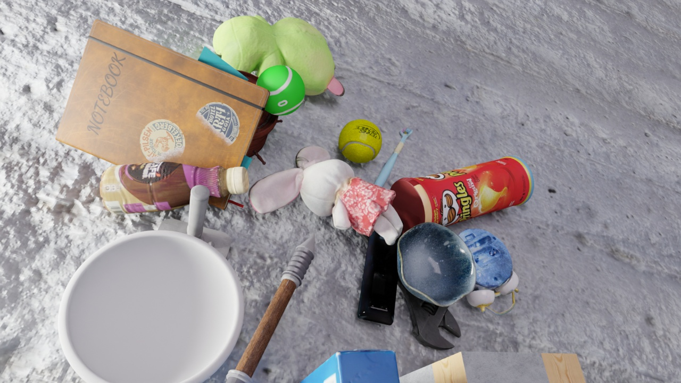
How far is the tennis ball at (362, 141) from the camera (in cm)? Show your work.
Opposite edges: (359, 119), (359, 163)
Actual size ≈ 6.7 cm
Apparent size = 163 - 119 = 44 px
Focal length ≈ 490 px
Distance = focal length × actual size / apparent size = 490 × 6.7 / 44 = 74.6 cm
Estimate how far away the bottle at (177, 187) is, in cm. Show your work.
Opposite edges: (99, 190), (249, 180)
Actual size ≈ 18.0 cm
Apparent size = √((249 - 99)² + (190 - 180)²) = 150 px
Distance = focal length × actual size / apparent size = 490 × 18.0 / 150 = 58.8 cm
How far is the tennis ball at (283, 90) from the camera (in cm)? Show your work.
Opposite edges: (280, 65), (280, 115)
Actual size ≈ 6.7 cm
Apparent size = 115 - 65 = 50 px
Distance = focal length × actual size / apparent size = 490 × 6.7 / 50 = 65.7 cm
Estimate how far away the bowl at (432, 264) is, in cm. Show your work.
Opposite edges: (436, 223), (436, 305)
Actual size ≈ 10.6 cm
Apparent size = 305 - 223 = 82 px
Distance = focal length × actual size / apparent size = 490 × 10.6 / 82 = 63.3 cm
